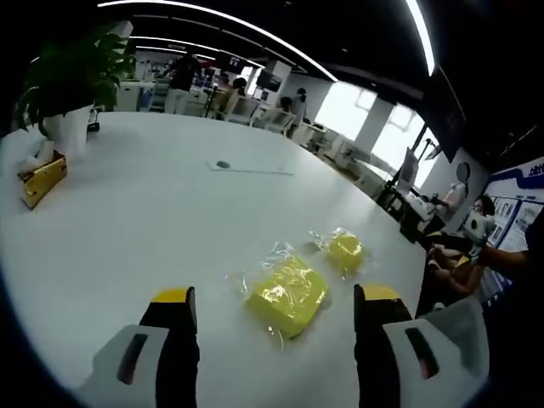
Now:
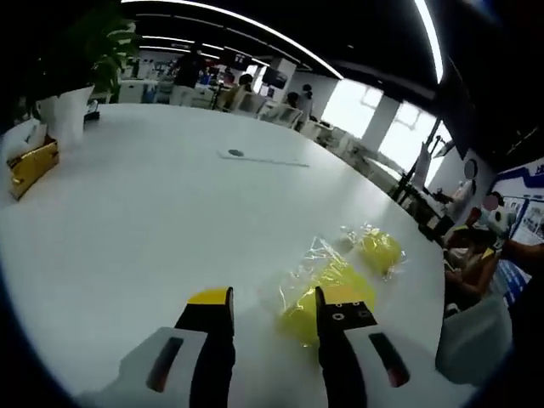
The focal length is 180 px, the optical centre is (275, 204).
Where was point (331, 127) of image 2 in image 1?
[324, 130]
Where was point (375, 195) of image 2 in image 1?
[358, 200]
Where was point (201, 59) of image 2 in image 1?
[196, 63]
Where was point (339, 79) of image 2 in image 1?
[333, 81]
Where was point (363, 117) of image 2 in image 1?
[356, 120]
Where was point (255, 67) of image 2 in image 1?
[250, 69]
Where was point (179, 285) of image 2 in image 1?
[176, 274]
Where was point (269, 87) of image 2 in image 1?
[262, 91]
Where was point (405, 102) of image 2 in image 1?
[398, 104]
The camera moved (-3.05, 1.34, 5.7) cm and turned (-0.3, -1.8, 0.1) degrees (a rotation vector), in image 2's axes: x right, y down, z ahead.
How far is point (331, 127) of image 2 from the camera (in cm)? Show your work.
Match in image 1: (324, 130)
Lens distortion: too large to triangulate
Depth ~ 470.3 cm
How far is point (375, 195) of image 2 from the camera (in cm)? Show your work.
Match in image 1: (358, 200)
Lens distortion: too large to triangulate
Depth ~ 63.1 cm
